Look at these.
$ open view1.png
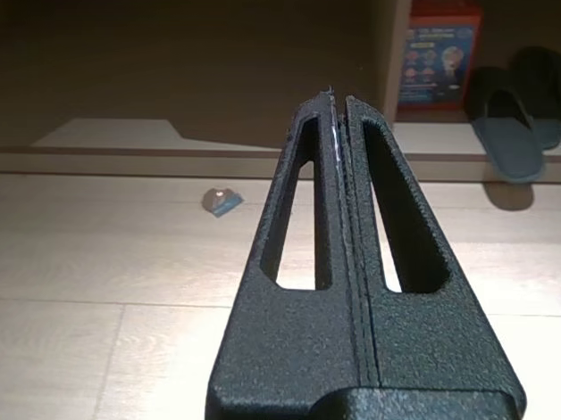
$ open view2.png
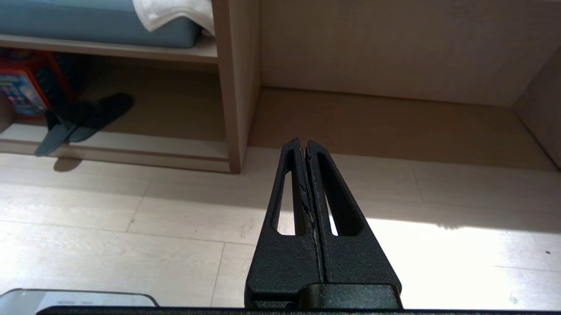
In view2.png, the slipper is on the left.
